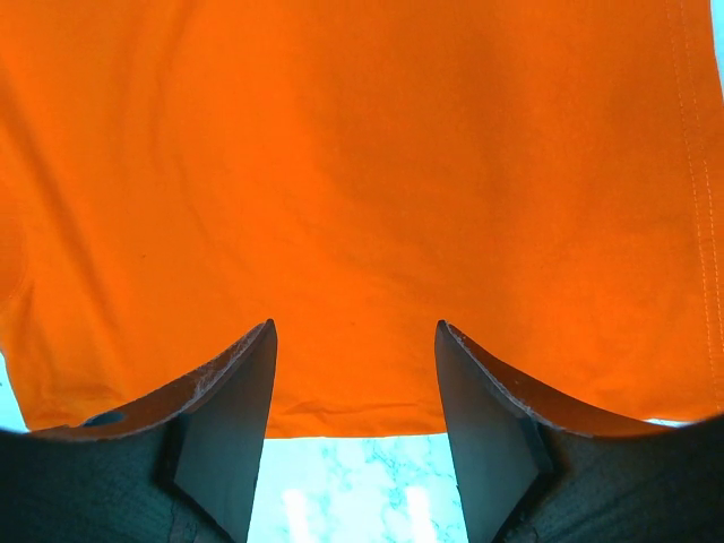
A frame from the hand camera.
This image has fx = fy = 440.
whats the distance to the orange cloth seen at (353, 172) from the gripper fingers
0.163 meters
